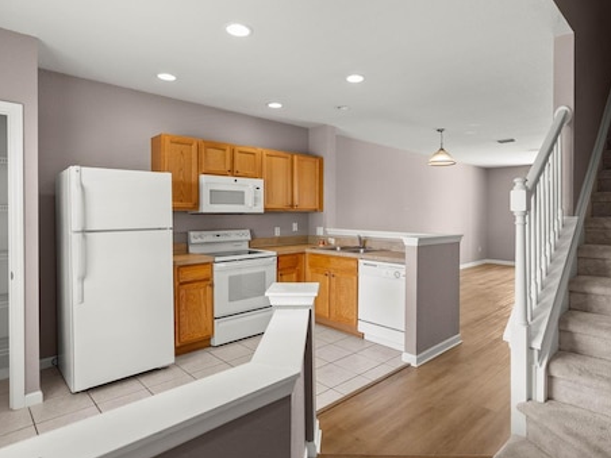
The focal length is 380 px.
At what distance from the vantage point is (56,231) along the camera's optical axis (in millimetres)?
3498

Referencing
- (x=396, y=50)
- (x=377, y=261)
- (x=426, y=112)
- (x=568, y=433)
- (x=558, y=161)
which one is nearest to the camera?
(x=568, y=433)

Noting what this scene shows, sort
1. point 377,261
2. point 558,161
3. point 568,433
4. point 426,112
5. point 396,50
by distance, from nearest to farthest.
point 568,433, point 558,161, point 396,50, point 377,261, point 426,112

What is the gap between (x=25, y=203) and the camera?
2783mm

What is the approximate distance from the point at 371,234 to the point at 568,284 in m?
2.32

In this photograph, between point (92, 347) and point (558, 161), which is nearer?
point (558, 161)

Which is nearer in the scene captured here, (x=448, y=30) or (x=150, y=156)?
(x=448, y=30)

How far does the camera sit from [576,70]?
8.26ft

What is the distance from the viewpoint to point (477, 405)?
263 centimetres

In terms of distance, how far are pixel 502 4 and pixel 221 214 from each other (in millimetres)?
3502

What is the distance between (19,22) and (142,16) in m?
0.84

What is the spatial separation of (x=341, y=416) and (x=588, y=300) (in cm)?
178

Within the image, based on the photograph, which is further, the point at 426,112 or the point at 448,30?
the point at 426,112

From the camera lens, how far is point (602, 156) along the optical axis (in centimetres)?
297

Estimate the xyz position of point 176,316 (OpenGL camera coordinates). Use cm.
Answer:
(-119, -82, -364)

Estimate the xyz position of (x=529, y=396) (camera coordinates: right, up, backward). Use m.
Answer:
(1.26, -0.94, -2.04)

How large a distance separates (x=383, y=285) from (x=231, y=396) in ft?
9.88

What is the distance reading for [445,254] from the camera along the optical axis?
3710 millimetres

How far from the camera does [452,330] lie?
381 centimetres

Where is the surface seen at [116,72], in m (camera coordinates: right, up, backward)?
(-1.67, 1.41, -3.47)

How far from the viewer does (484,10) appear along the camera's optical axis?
2.25 m

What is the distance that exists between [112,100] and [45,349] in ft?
7.79

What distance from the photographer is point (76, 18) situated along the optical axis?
8.31 feet
